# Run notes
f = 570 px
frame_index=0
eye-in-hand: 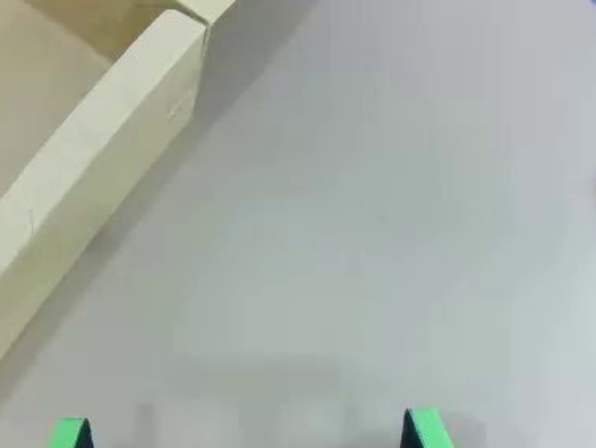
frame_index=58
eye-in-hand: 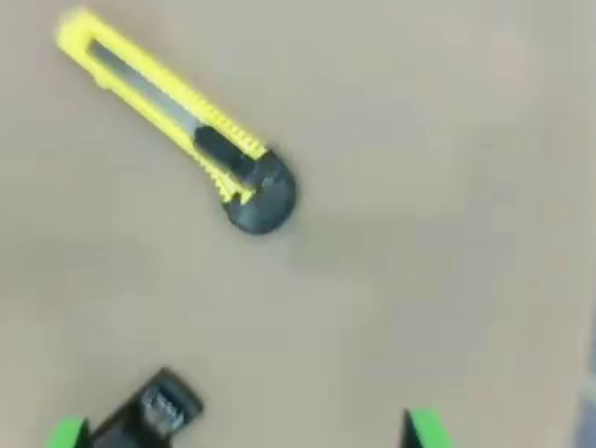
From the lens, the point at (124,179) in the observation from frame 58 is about twenty-nine centimetres away.
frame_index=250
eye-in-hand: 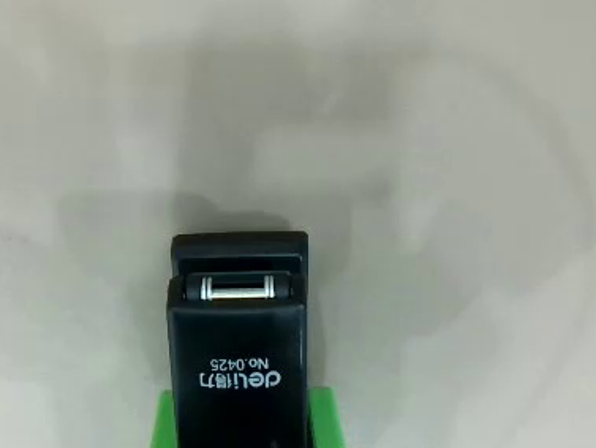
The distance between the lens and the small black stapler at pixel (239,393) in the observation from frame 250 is eleven centimetres.
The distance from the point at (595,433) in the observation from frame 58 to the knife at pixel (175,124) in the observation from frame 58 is one hundred twenty-eight centimetres.
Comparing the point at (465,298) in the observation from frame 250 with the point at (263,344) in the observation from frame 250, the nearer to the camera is the point at (263,344) in the observation from frame 250.
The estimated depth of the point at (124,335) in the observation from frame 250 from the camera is fifteen centimetres.
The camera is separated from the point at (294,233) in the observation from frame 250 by fourteen centimetres.
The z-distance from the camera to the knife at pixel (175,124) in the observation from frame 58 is twenty-seven centimetres.
